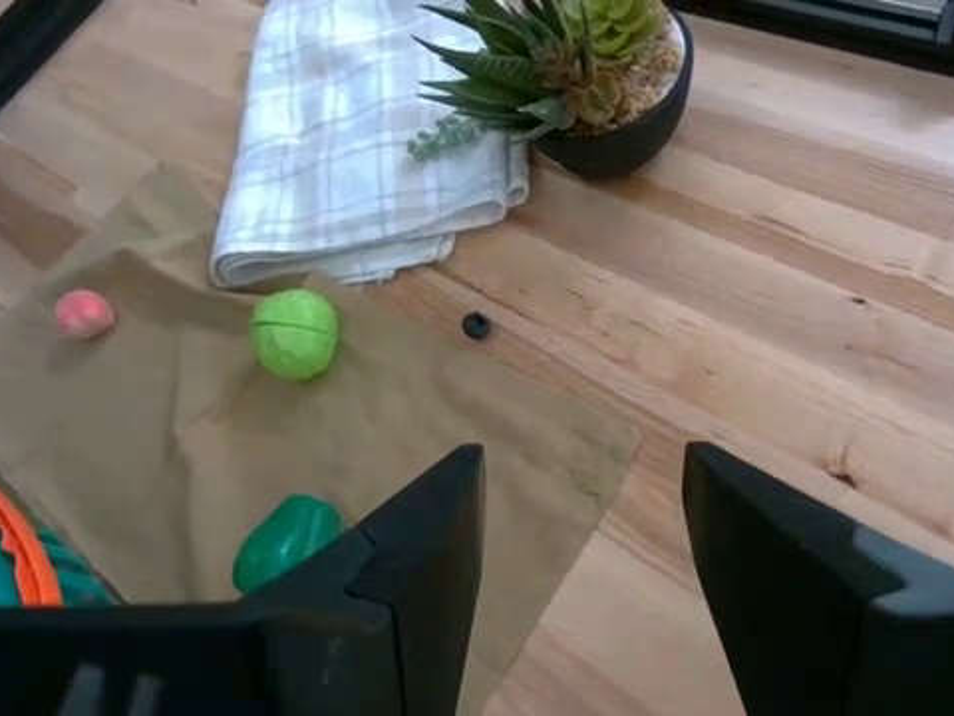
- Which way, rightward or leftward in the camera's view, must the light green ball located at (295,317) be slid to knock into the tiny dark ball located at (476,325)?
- Rightward.
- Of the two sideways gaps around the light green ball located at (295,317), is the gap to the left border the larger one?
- No.
